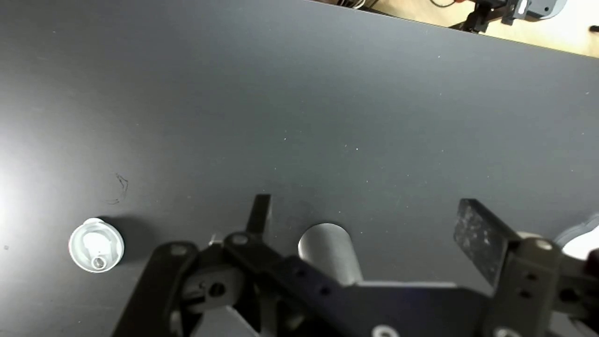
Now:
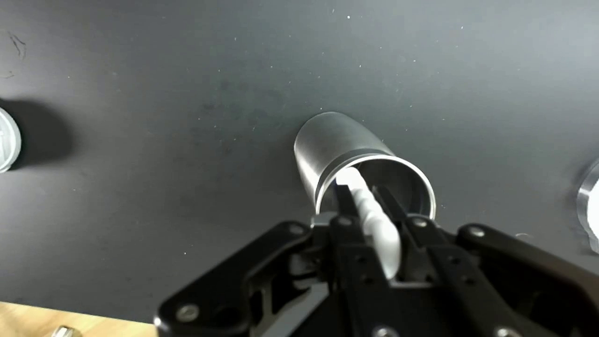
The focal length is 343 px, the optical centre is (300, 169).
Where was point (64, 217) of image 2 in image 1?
hidden
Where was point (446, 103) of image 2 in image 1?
[434, 202]
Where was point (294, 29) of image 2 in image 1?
[318, 159]
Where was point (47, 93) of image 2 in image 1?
[142, 212]
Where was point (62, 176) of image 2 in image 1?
hidden
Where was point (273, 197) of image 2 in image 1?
hidden
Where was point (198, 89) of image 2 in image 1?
[249, 203]
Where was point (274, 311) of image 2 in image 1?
on the gripper
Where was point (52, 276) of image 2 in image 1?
out of view
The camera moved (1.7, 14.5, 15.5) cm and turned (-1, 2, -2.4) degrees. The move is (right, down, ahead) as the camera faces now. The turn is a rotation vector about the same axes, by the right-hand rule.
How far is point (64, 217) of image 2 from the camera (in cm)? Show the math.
In image 1: hidden, so can't triangulate
Depth by eye ~ 46.7 cm
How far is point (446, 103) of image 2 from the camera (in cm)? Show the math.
In image 1: (434, 202)
Lens distortion: small
Corrected for the turn = (434, 202) rotated by (1, -2, 2.4) degrees = (419, 201)
Shift in y = 201 - 103 = 98 px
Pixels from centre = 201 - 169 = 32 px
Depth = (focal length * move down - pixels from centre * move ahead) / shift = (343 * 14.5 - 32 * 15.5) / 98 = (4973.5 - 496) / 98 = 4477.5 / 98 = 45.7 cm
